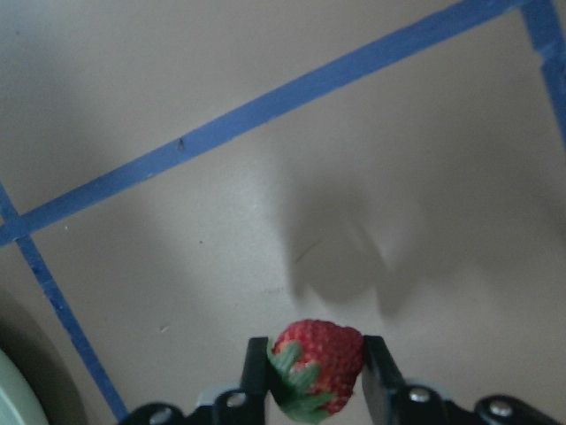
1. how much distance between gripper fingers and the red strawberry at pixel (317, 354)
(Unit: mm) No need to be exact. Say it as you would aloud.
Thirty-three millimetres.
